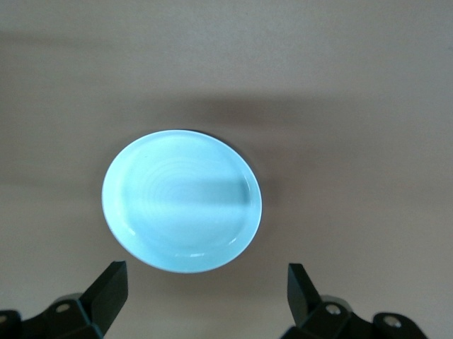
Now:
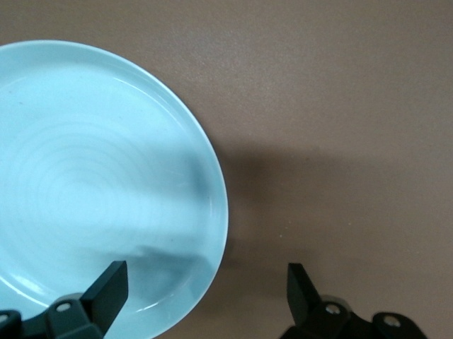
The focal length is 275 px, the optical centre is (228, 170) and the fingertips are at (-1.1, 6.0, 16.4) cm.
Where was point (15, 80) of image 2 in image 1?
[142, 146]
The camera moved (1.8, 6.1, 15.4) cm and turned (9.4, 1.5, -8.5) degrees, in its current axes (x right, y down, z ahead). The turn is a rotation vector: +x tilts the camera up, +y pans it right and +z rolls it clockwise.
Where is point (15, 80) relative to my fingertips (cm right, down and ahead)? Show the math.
Match in image 1: (142, 146)
Lens distortion: small
Corrected for the turn = (142, 146) rotated by (-9.4, -1.5, 8.5) degrees = (136, 178)
Parallax in x = 136 - 15 = 121 px
Pixels from centre = 136 - 228 = -92 px
Depth = (focal length · move right - pixels from centre · move ahead) / parallax = (275 · 1.8 - (-92) · 15.4) / 121 = (495 - (-1416.8)) / 121 = 1911.8 / 121 = 15.8 cm
Right of the camera = (x - centre x) · depth / focal length = (15 - 228) · 15.8 / 275 = -12.2 cm
Down from the camera = (y - centre y) · depth / focal length = (80 - 170) · 15.8 / 275 = -5.2 cm
From the fingertips = (right, down, depth) - fingertips = (-12.2, -5.2, 15.8) - (-1.1, 6.0, 16.4) = (-11.1, -11.2, -0.6) cm
Between the fingers? no
